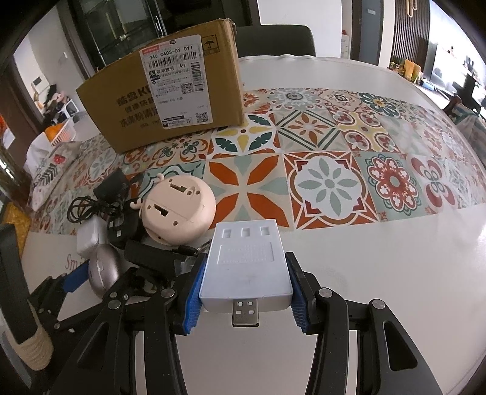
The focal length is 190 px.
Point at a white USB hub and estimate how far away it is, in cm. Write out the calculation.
Position in the image: (245, 267)
Edge pixels: (203, 276), (288, 270)
Apparent span = sqrt((288 - 203)**2 + (276 - 270)**2) = 85 px
Actual span ~ 4.6 cm
Distance from the camera = focal length * actual span / apparent span = 190 * 4.6 / 85 = 10.3 cm
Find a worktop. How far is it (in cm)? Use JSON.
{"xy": [380, 273], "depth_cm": 12.9}
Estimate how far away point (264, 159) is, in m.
0.21
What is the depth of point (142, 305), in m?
0.07
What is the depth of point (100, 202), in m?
0.17
